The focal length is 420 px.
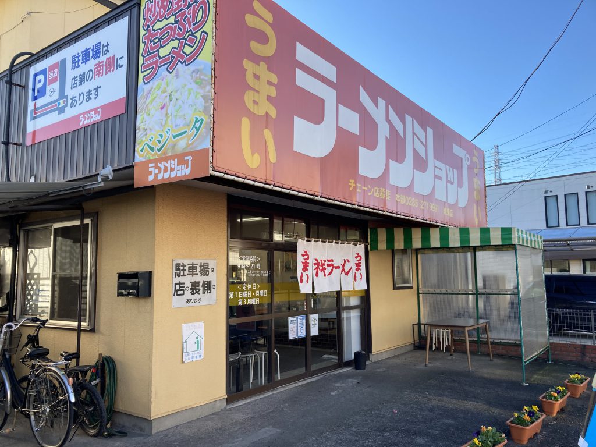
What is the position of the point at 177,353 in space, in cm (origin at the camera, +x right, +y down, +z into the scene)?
(-156, 168, 550)

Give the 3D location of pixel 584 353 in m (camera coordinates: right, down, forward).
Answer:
(6.19, 2.80, 9.16)

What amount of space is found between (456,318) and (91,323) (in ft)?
27.2

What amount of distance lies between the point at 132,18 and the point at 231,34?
5.33ft

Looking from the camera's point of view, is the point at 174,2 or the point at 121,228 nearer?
the point at 174,2

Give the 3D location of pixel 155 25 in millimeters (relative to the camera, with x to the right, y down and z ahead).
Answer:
(-1670, -2317, 4953)

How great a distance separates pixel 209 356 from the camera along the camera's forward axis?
5906 mm

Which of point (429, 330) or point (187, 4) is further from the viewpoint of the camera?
point (429, 330)

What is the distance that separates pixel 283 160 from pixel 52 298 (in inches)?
173

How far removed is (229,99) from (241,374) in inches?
164

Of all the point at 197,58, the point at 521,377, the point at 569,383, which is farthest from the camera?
the point at 521,377

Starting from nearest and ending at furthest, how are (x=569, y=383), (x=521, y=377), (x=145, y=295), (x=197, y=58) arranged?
(x=197, y=58) < (x=145, y=295) < (x=569, y=383) < (x=521, y=377)

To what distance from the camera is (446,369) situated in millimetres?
8750

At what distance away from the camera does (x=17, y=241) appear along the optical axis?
745 cm

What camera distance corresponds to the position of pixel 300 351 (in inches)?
305

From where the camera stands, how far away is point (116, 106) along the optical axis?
5.40 metres

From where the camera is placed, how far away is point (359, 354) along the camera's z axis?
8.62m

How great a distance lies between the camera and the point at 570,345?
935cm

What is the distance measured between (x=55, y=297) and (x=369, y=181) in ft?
17.4

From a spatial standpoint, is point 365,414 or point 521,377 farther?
point 521,377

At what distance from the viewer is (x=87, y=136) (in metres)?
5.78

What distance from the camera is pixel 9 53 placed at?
9.12 meters

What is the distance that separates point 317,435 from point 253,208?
135 inches
